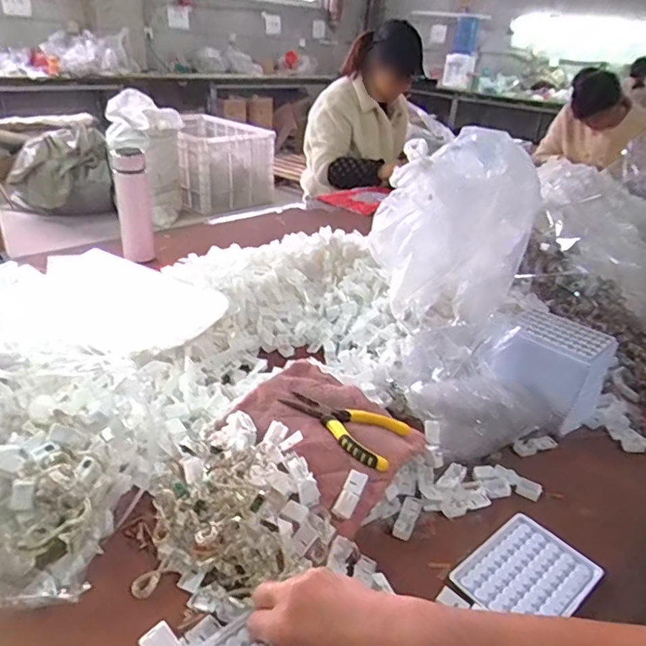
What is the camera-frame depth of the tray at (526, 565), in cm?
52.2
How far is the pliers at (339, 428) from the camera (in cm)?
64.4
